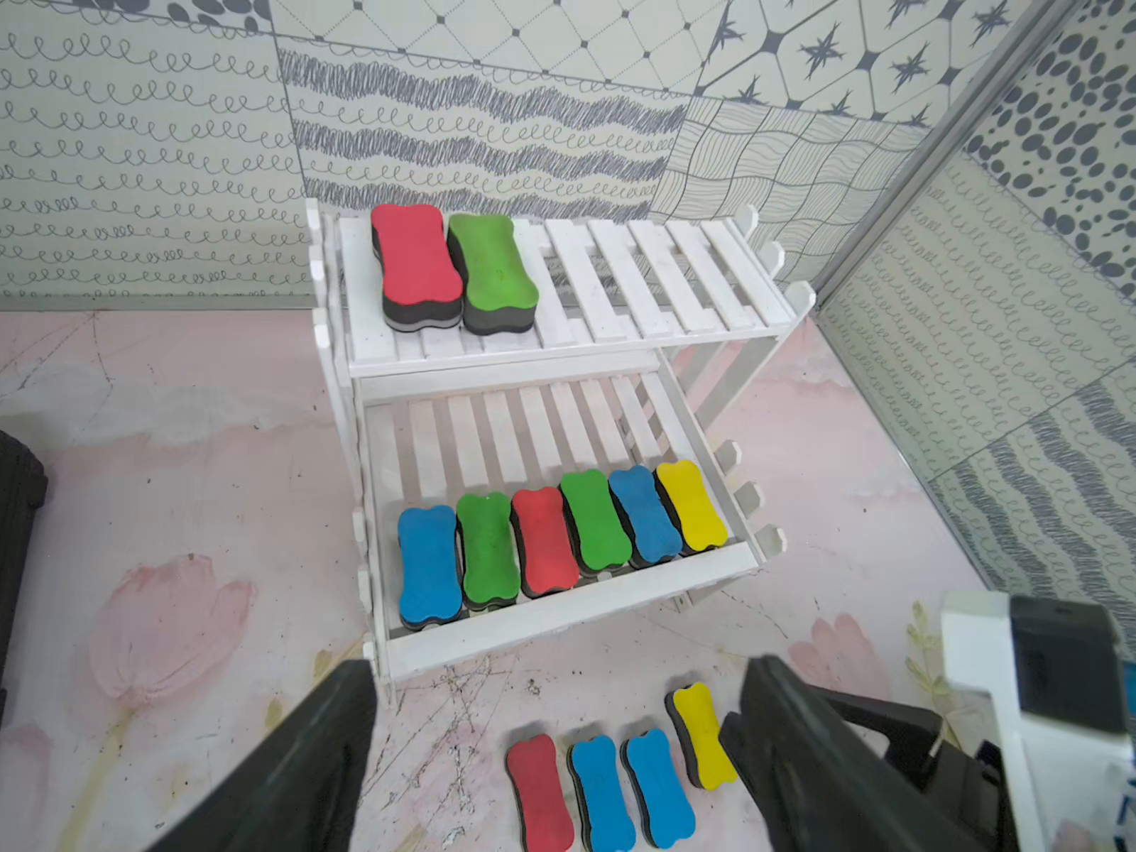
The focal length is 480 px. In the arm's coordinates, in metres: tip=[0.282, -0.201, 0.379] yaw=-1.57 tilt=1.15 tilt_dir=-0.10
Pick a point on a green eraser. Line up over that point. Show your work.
Green eraser: at (494, 268)
Going straight down, the gripper lands at: (465, 784)
Gap right in the picture ≈ -0.023 m (measured in the arm's xy plane; from this camera angle, the point appears right of the landing spot)
Gap up in the picture ≈ 0.191 m
Picture right, in the arm's axes = (cos(yaw), sin(yaw)) = (cos(-1.57), sin(-1.57)) = (0.001, -1.000)
Picture up, in the arm's axes = (-sin(yaw), cos(yaw)) = (1.000, 0.001)
Move = gap right × picture right + gap up × picture up = -0.023 × (0.001, -1.000) + 0.191 × (1.000, 0.001) = (0.191, 0.023) m
Target = tip + move = (0.282, -0.201) + (0.191, 0.023) = (0.473, -0.178) m
Distance to move = √(0.191² + 0.023²) = 0.192 m
Lined up to begin with (within 0.02 m)? 0.192 ≥ 0.02, so no
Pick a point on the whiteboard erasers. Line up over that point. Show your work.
Whiteboard erasers: at (595, 519)
Going straight down, the gripper lands at: (465, 784)
Gap right in the picture ≈ 0.069 m
Gap up in the picture ≈ 0.141 m
Picture right, in the arm's axes = (cos(yaw), sin(yaw)) = (cos(-1.57), sin(-1.57)) = (0.001, -1.000)
Picture up, in the arm's axes = (-sin(yaw), cos(yaw)) = (1.000, 0.001)
Move = gap right × picture right + gap up × picture up = 0.069 × (0.001, -1.000) + 0.141 × (1.000, 0.001) = (0.141, -0.069) m
Target = tip + move = (0.282, -0.201) + (0.141, -0.069) = (0.423, -0.270) m
Distance to move = √(0.141² + (-0.069)²) = 0.157 m
Lined up to begin with (within 0.02 m)? 0.157 ≥ 0.02, so no
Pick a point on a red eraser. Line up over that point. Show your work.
Red eraser: at (414, 255)
Going straight down, the gripper lands at: (465, 784)
Gap right in the picture ≈ -0.063 m
Gap up in the picture ≈ 0.190 m
Picture right, in the arm's axes = (cos(yaw), sin(yaw)) = (cos(-1.57), sin(-1.57)) = (0.001, -1.000)
Picture up, in the arm's axes = (-sin(yaw), cos(yaw)) = (1.000, 0.001)
Move = gap right × picture right + gap up × picture up = -0.063 × (0.001, -1.000) + 0.190 × (1.000, 0.001) = (0.190, 0.063) m
Target = tip + move = (0.282, -0.201) + (0.190, 0.063) = (0.472, -0.138) m
Distance to move = √(0.190² + 0.063²) = 0.200 m
Lined up to begin with (within 0.02 m)? 0.200 ≥ 0.02, so no
